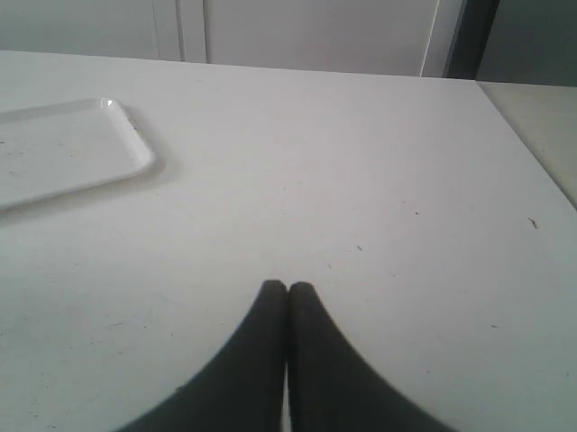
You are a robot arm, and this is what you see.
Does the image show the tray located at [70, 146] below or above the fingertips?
above
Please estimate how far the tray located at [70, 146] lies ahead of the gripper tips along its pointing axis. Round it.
37 centimeters
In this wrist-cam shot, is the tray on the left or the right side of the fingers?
left
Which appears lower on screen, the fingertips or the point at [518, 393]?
the point at [518, 393]
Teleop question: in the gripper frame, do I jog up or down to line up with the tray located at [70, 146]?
down
